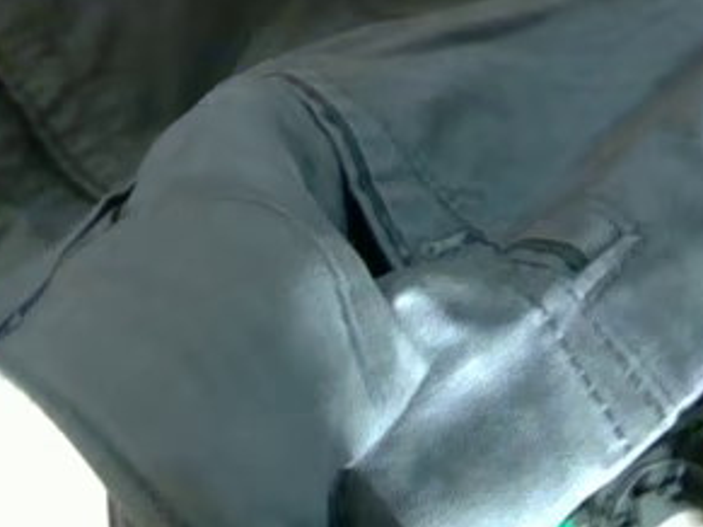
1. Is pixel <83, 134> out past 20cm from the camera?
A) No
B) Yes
B
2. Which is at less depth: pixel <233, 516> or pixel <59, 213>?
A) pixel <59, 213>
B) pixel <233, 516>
B
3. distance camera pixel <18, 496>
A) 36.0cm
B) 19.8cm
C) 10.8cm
A
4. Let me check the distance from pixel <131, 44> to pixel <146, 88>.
2.0cm
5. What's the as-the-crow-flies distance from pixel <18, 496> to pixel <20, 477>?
1.0cm
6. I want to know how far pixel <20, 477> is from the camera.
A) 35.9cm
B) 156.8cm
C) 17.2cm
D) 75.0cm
A
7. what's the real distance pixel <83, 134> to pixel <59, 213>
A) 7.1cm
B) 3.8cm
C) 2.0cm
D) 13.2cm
B
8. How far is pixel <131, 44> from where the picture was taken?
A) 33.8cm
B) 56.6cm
A
